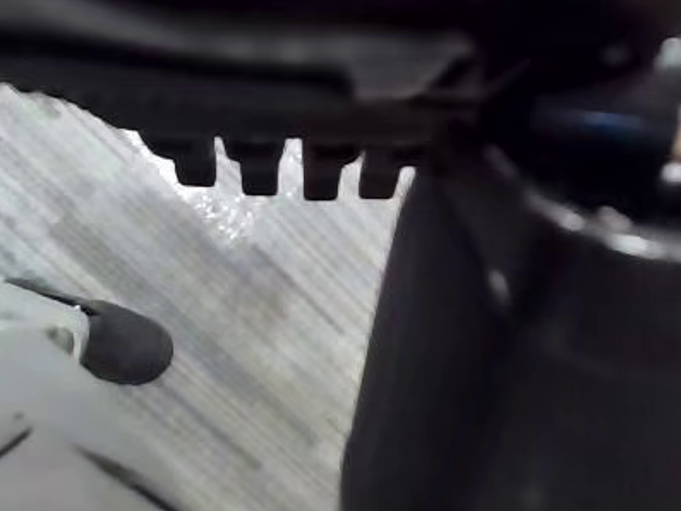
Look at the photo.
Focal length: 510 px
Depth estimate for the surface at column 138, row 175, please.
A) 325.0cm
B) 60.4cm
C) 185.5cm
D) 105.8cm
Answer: B)
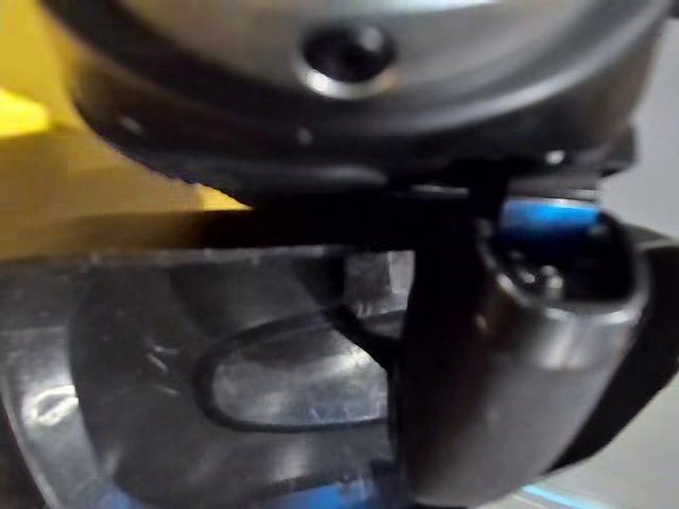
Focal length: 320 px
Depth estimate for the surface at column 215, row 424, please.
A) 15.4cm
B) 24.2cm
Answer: A)
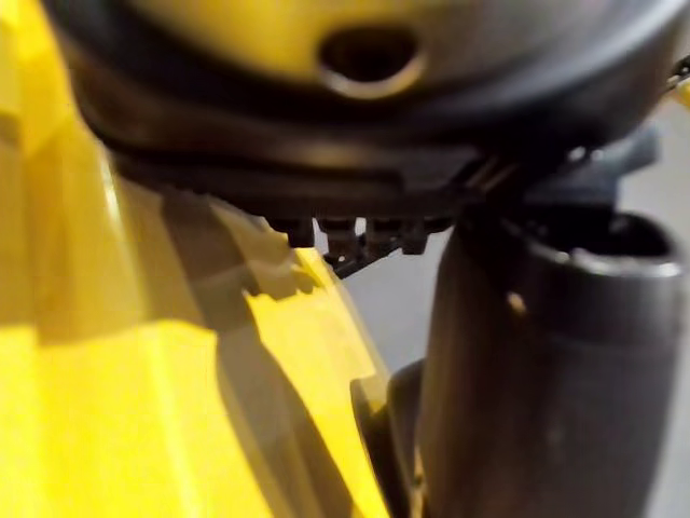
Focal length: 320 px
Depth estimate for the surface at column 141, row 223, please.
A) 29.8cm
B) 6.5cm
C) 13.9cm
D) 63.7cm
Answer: B)
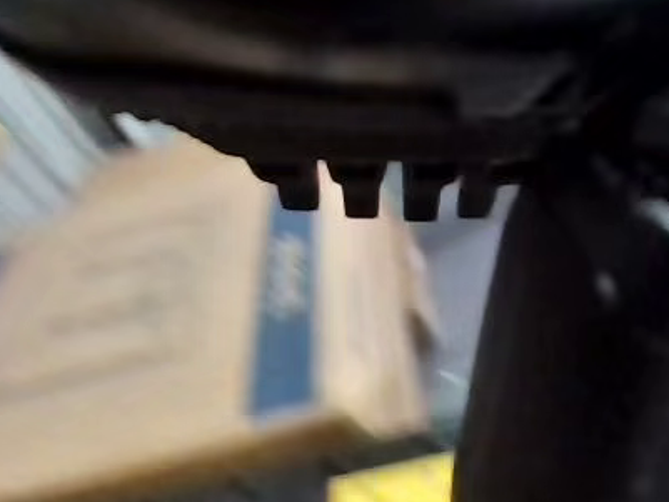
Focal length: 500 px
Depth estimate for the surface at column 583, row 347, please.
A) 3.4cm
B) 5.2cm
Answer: B)
